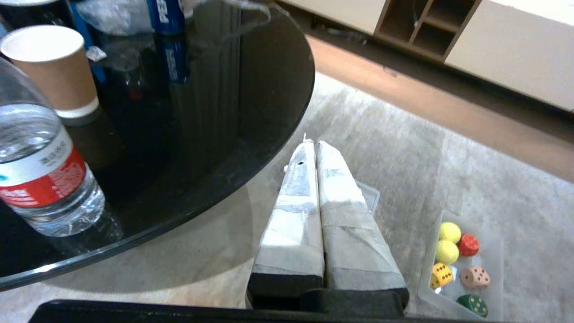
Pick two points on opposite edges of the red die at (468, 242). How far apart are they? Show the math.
Physical size ≈ 6.4 cm
Edge pixels: (468, 233), (468, 256)
Size in pixels = 256 − 233 = 23 px
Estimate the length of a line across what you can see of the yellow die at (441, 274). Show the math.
Physical size ≈ 5.9 cm
Edge pixels: (441, 262), (441, 286)
Size in pixels = 286 − 262 = 24 px
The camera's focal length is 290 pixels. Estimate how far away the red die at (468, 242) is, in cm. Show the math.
Depth = focal length × physical size ÷ size in pixels = 290 × 6.4 ÷ 23 = 80.7 cm
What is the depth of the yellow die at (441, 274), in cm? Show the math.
Depth = focal length × physical size ÷ size in pixels = 290 × 5.9 ÷ 24 = 71.3 cm
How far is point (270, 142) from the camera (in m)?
0.426
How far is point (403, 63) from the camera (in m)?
1.602
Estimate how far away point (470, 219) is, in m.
0.953
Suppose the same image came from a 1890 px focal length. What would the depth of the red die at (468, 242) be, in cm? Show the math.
Depth = focal length × physical size ÷ size in pixels = 1890 × 6.4 ÷ 23 = 525.9 cm
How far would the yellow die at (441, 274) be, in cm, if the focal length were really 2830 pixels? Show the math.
Depth = focal length × physical size ÷ size in pixels = 2830 × 5.9 ÷ 24 = 695.7 cm
